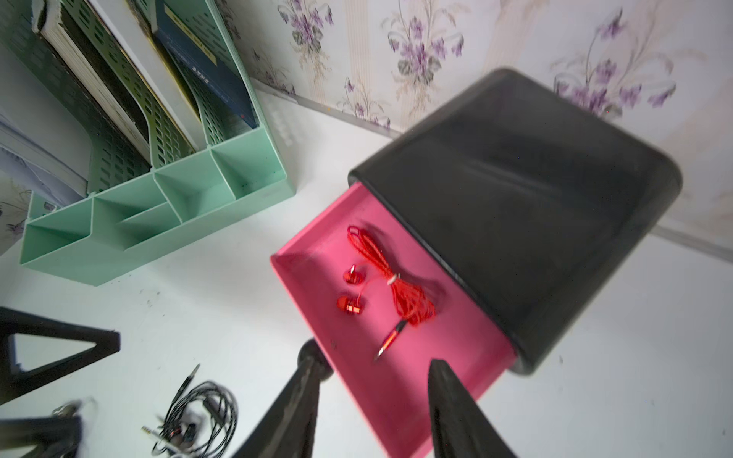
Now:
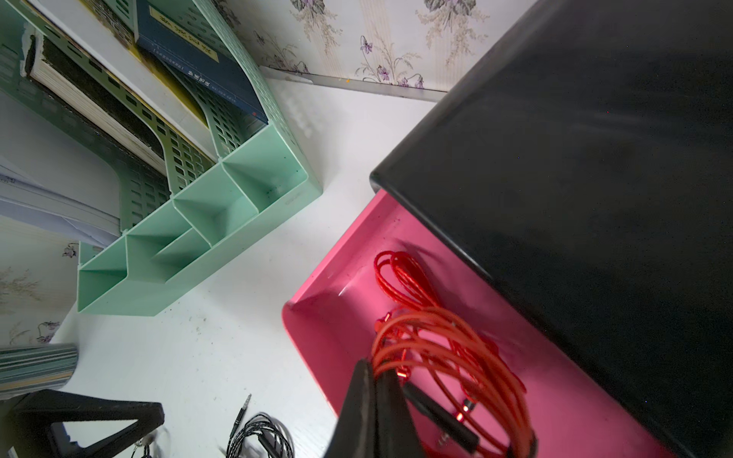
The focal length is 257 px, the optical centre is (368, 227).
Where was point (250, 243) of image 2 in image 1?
[219, 228]
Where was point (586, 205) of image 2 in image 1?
[470, 204]
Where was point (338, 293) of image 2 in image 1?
[311, 256]
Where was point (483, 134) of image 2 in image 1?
[422, 159]
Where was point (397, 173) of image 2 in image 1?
[368, 172]
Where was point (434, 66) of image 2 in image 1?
[400, 114]
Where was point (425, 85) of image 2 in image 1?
[391, 126]
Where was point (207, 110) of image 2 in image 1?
[200, 103]
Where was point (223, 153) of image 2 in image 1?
[211, 142]
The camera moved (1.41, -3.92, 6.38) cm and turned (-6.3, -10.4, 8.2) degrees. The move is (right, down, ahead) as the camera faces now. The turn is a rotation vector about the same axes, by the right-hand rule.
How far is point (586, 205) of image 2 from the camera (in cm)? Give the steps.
In image 1: (470, 204)
Lens distortion: small
Corrected for the turn = (470, 204) rotated by (6.3, 10.4, -8.2) degrees = (524, 152)
Disparity in x = 524 - 586 = -62 px
Pixels from centre = 524 - 368 = 156 px
Depth = (focal length * move right - pixels from centre * move ahead) / disparity = (257 * 1.41 - 156 * 6.38) / (-62) = (362.37 - 995.28) / (-62) = -632.91 / (-62) = 10.2 cm
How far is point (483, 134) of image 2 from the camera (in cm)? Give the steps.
In image 1: (422, 159)
Lens distortion: small
Corrected for the turn = (422, 159) rotated by (6.3, 10.4, -8.2) degrees = (463, 112)
Disparity in y = 112 - 134 = -22 px
Pixels from centre = 112 - 227 = -115 px
Depth = (focal length * move down - pixels from centre * move ahead) / disparity = (257 * (-3.92) - (-115) * 6.38) / (-22) = (-1007.44 - (-733.7)) / (-22) = -273.74 / (-22) = 12.4 cm
